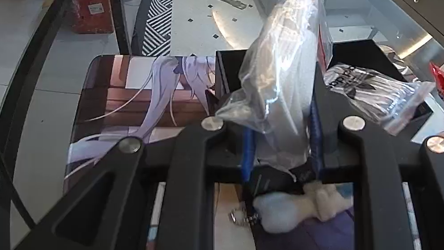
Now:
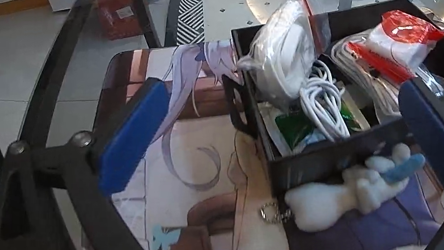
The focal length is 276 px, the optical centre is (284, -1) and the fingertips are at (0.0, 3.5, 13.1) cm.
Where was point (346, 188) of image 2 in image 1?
[306, 198]
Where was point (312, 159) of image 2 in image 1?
[278, 171]
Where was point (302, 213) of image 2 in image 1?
[268, 217]
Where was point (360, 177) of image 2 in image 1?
[319, 188]
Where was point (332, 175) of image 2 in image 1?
[293, 187]
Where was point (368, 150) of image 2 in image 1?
[328, 168]
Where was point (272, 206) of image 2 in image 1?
[241, 210]
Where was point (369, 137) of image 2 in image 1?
[332, 157]
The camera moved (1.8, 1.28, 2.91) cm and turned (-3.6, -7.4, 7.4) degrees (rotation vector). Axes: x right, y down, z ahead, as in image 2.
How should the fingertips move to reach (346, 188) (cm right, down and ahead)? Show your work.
Match in image 1: (306, 198)
Lens distortion: too large to triangulate
Depth: about 15.3 cm
Right of the camera: about 4.2 cm
Down from the camera: about 12.9 cm
From the fingertips = (right, down, depth) - fingertips = (4.2, 12.9, 15.3) - (0.0, 3.5, 13.1) = (4.2, 9.4, 2.2) cm
If I closed now, would that point be between the fingertips? no
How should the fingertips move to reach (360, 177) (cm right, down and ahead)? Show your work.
Match in image 1: (319, 188)
Lens distortion: too large to triangulate
Depth: about 15.1 cm
Right of the camera: about 5.0 cm
Down from the camera: about 11.8 cm
From the fingertips = (right, down, depth) - fingertips = (5.0, 11.8, 15.1) - (0.0, 3.5, 13.1) = (5.0, 8.3, 2.0) cm
If I closed now, would that point be between the fingertips? no
